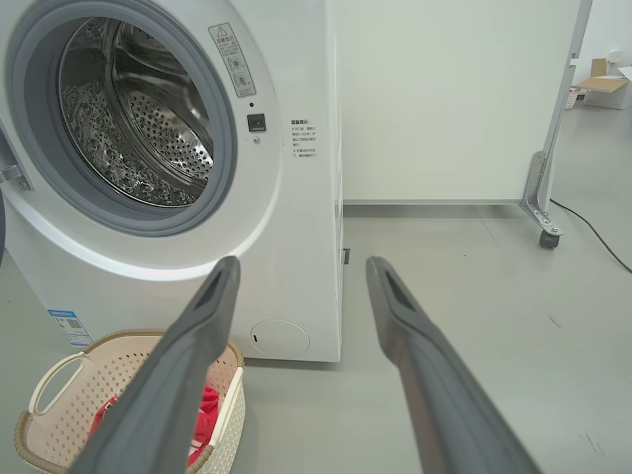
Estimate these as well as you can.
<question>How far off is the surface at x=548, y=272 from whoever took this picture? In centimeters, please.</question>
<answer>About 85.7 cm.</answer>
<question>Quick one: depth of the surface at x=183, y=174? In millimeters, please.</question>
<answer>About 864 mm.</answer>
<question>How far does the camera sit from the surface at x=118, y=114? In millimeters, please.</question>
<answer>About 787 mm.</answer>
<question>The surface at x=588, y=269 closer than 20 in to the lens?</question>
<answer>No.</answer>
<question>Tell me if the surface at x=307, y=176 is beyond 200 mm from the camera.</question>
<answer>Yes.</answer>
